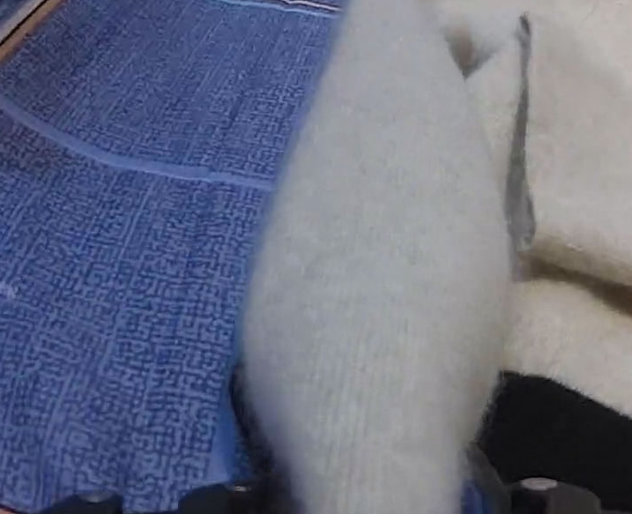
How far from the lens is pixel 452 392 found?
0.130 metres

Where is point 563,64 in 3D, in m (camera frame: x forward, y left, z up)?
(0.272, -0.108, 0.087)

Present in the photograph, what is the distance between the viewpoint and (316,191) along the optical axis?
0.537 ft

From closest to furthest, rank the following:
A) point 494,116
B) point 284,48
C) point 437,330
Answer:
point 437,330
point 494,116
point 284,48

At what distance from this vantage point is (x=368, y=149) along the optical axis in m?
0.173

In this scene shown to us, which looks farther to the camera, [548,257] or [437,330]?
[548,257]

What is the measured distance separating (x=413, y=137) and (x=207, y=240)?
99 millimetres

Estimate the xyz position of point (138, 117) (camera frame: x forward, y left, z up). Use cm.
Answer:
(29.3, 8.2, 6.4)

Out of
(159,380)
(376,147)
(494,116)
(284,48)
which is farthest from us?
(284,48)

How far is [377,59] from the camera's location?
201 millimetres

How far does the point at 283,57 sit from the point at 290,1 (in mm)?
67

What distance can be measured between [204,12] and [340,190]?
0.244 m

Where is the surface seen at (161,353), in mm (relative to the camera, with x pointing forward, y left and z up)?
(209, 50, -30)

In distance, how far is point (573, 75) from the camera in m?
0.271

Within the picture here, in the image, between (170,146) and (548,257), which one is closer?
(548,257)

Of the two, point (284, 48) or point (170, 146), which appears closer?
point (170, 146)

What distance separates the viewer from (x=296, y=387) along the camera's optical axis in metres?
0.129

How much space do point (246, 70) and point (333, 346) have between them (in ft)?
0.741

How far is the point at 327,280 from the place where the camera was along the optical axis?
14.5cm

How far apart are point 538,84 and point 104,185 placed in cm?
18.3

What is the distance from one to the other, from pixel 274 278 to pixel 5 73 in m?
0.199

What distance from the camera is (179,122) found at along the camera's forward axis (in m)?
0.293

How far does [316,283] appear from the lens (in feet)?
0.476
